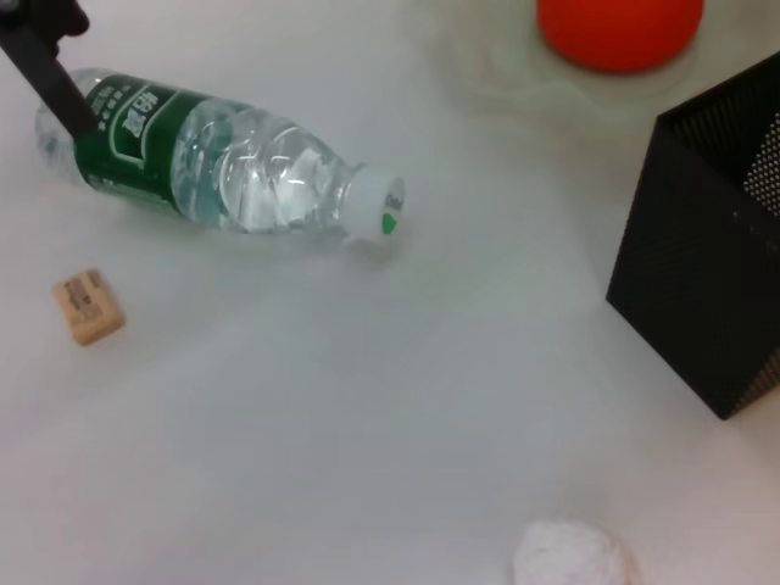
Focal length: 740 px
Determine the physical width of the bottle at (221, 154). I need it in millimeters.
58 mm.
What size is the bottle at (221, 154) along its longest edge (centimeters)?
18.3 cm.
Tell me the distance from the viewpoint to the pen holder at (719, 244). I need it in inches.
9.4 in.
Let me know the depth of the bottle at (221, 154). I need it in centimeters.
32.9 cm.
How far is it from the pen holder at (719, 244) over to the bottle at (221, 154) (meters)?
0.208 m.
